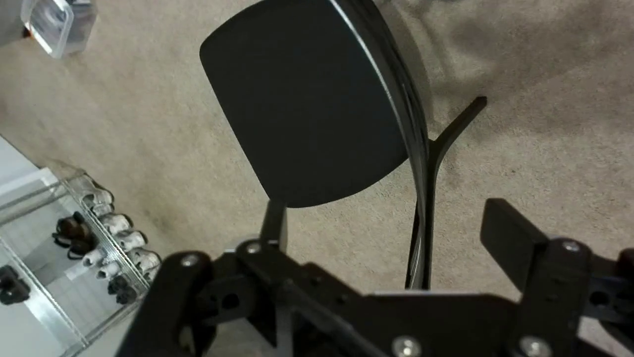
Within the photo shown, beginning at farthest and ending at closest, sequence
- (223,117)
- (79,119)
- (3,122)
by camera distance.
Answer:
(3,122) → (79,119) → (223,117)

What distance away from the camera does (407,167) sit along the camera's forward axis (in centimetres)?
124.5

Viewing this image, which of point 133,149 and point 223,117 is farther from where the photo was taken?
point 133,149

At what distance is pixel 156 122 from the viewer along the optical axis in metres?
1.685

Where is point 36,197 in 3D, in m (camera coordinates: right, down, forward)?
(-1.762, 0.110, 2.266)

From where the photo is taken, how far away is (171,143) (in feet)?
5.566

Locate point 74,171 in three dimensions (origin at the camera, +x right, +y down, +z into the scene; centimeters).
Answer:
(-154.1, -4.8, 229.0)

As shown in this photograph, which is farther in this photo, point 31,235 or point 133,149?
point 31,235

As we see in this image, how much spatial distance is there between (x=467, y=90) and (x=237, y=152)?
91.0cm

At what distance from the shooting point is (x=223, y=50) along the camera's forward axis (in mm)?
786

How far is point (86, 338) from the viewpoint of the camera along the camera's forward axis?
80.85 inches

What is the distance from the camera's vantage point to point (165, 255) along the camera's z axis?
2.203m

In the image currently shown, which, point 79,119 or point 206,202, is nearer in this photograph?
point 206,202

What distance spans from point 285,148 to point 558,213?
0.838 metres

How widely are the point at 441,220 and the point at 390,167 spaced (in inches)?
24.39

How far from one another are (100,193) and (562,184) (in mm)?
2264

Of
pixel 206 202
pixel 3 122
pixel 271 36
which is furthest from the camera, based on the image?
pixel 3 122

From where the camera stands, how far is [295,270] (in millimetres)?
97

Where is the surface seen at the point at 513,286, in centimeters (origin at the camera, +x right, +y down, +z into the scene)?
(66.7, 36.9, 124.8)

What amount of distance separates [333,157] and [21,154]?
2.746 m

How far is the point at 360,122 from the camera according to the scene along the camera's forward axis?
0.724 m

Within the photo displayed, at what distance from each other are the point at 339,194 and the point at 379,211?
59.8cm

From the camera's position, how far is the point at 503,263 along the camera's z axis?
0.474 ft
